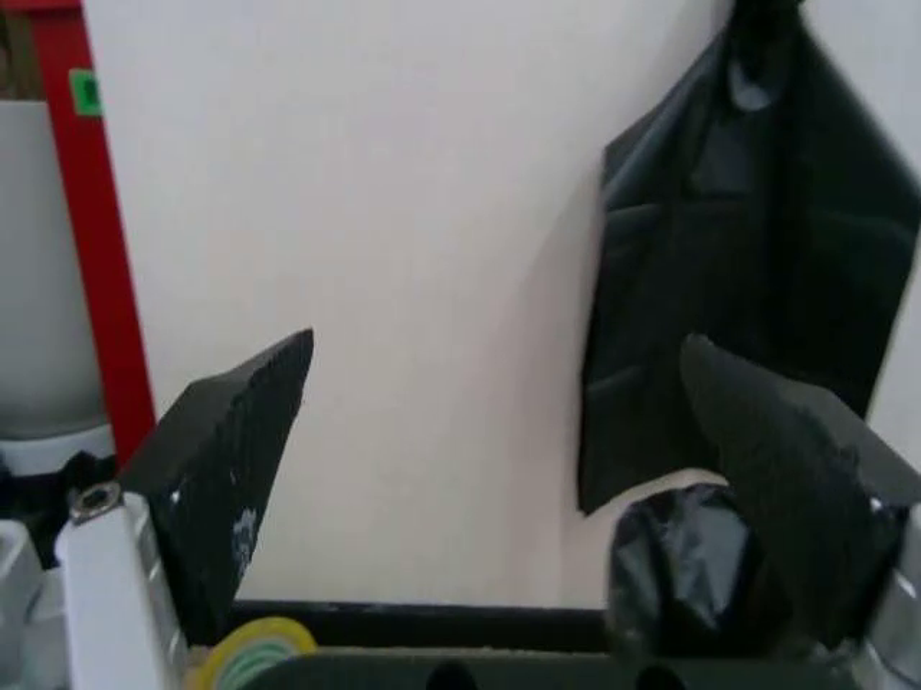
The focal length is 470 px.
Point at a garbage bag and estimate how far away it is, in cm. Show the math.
Location: (763, 209)
Opposite edges: (601, 246), (906, 278)
Span in the image = √((906 − 601)² + (278 − 246)²) = 307 px
True span ≈ 27.2 cm
Distance from the camera = focal length × true span ÷ span in the image = 470 × 27.2 ÷ 307 = 41.6 cm
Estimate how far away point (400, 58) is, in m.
0.422
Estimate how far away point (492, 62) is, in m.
0.422
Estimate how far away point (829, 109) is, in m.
0.394
